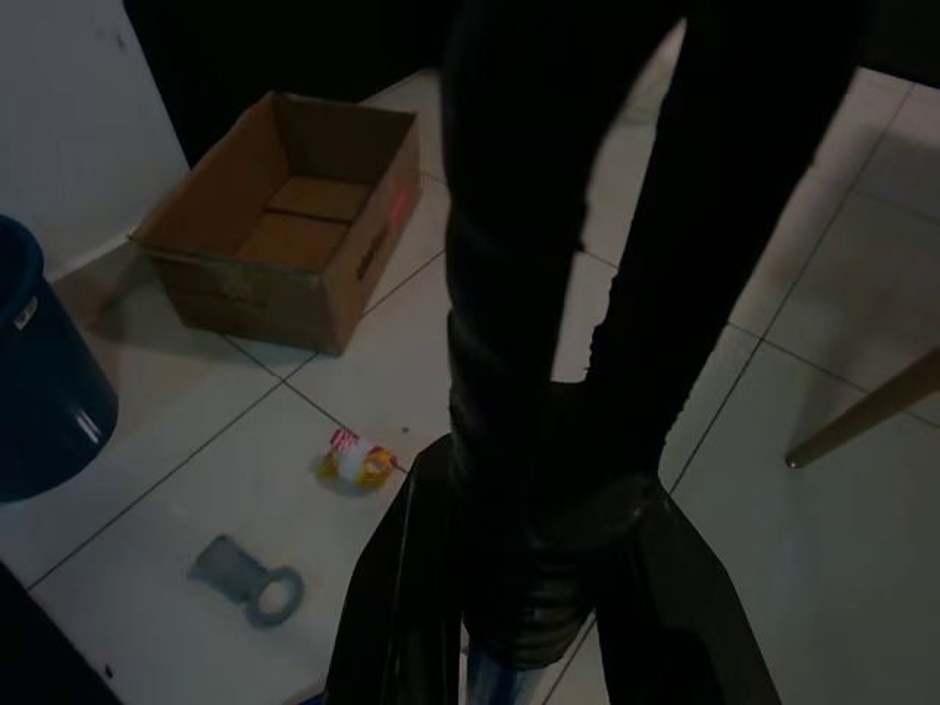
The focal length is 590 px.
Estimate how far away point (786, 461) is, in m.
0.873
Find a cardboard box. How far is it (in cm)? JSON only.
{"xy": [237, 278], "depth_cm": 86.0}
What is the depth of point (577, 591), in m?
0.072
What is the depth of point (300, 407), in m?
0.902
